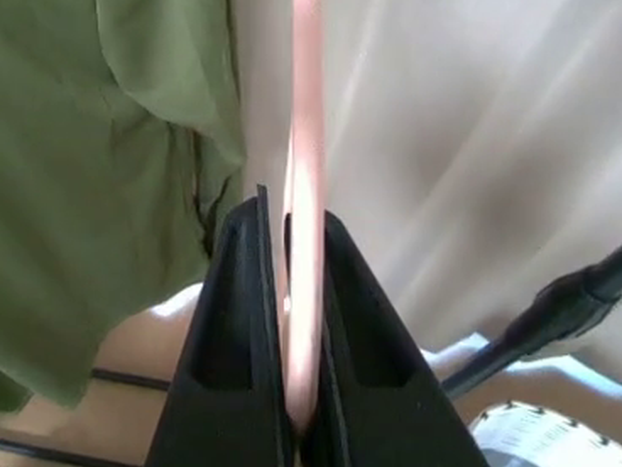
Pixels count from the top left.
From the camera's viewpoint, the farther of point (191,85) and point (103,32) is point (191,85).
Point (261,63) and point (191,85) sit about 2.9 in from each other.
The distance between the lens and point (83,16) is 17.4 in.
In camera coordinates, point (156,73) has a depth of 19.2 in.
Straight-line distance, point (156,71) to point (152,95): 0.9 in.
